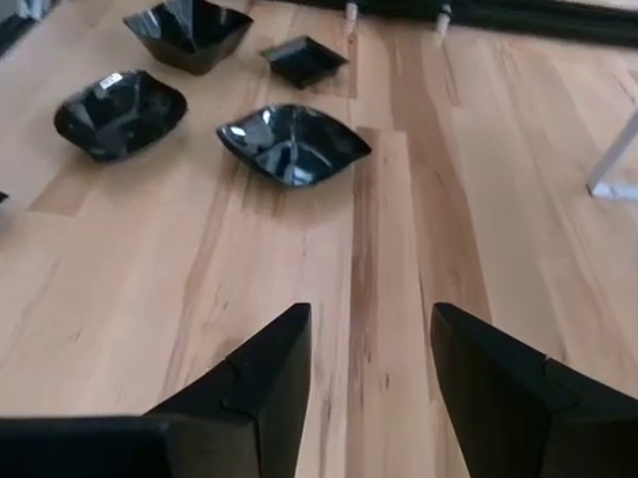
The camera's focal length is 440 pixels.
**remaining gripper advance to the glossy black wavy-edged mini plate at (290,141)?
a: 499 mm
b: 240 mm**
b: 240 mm

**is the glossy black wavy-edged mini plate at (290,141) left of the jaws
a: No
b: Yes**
b: Yes

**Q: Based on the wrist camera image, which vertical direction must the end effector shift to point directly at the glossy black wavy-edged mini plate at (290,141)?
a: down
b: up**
b: up

